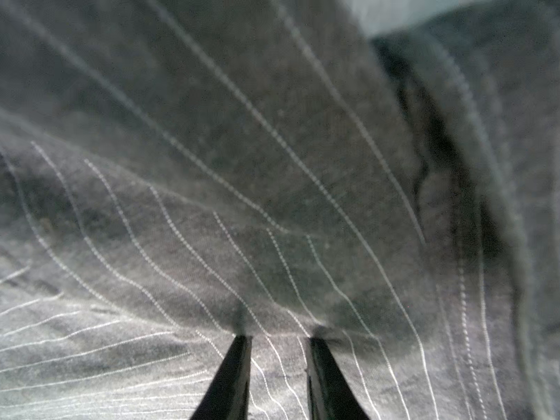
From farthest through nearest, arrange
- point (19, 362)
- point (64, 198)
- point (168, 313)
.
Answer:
point (19, 362) → point (168, 313) → point (64, 198)

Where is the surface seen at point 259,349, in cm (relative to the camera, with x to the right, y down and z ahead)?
(-0.9, 5.7, 10.3)

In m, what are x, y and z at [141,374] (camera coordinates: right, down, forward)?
(-0.071, 0.078, 0.120)

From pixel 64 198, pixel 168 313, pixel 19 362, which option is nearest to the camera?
pixel 64 198

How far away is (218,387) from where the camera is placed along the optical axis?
6.7 cm

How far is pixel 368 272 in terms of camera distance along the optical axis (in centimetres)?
7.9

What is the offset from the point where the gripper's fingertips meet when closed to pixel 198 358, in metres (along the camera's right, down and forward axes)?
(-0.035, 0.015, 0.015)

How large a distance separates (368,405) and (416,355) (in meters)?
0.041

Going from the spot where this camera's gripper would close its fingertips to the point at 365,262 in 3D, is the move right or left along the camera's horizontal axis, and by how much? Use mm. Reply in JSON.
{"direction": "right", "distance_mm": 30}

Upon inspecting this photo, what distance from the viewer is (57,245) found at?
0.236 ft

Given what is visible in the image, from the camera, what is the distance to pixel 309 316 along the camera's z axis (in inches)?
3.58

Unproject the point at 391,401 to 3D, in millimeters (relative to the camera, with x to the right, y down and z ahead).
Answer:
(52, 84, 112)

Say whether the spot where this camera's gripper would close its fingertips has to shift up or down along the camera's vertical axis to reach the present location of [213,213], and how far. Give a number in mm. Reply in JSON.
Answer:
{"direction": "up", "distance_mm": 48}

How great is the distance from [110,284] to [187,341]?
4.2 cm

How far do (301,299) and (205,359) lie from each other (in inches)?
2.33

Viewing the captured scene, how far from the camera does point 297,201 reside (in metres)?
0.071

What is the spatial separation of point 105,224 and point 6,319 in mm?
76

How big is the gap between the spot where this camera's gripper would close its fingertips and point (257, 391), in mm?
43

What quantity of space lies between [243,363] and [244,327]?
18mm

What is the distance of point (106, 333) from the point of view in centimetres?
10.3

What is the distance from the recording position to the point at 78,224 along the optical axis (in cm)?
6.9

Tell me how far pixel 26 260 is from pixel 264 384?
106mm

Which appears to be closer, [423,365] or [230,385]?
[230,385]

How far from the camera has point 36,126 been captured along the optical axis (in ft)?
0.184

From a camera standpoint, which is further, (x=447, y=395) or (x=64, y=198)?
(x=447, y=395)

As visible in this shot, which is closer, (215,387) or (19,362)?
(215,387)

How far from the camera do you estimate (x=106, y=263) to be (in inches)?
3.06
